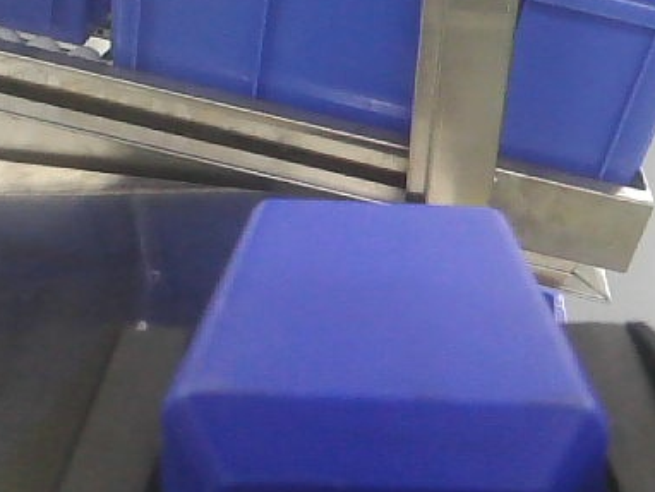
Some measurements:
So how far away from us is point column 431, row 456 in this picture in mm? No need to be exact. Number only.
76
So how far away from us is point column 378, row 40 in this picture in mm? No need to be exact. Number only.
651
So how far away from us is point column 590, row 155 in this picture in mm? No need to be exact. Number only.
675
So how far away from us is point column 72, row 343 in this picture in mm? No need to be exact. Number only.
498
